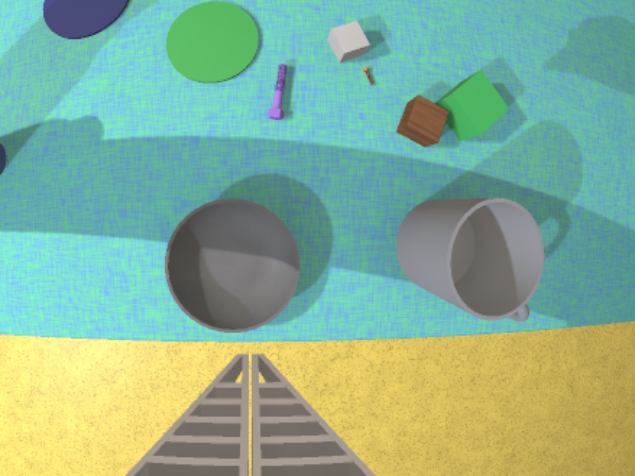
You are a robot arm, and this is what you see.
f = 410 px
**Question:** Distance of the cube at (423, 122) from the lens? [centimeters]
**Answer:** The cube at (423, 122) sits about 34.4 centimeters away.

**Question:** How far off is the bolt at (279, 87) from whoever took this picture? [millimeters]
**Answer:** Looks like 348 millimeters.

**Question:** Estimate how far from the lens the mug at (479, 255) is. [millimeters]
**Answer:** Looks like 378 millimeters.

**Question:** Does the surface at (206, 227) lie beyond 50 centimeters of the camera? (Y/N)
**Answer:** N.

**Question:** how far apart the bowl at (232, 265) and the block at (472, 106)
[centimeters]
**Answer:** That's roughly 26.1 centimeters.

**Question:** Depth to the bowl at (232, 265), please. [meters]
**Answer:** The depth is 0.358 meters.

